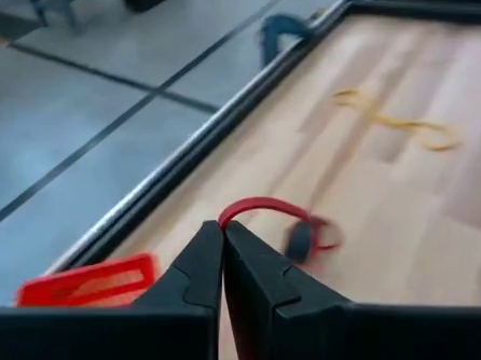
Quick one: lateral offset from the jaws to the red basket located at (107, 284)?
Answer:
left 7.9cm
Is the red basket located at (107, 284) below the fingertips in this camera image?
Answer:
yes
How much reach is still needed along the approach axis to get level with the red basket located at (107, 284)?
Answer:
13.9cm
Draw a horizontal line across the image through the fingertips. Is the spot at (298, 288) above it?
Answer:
no
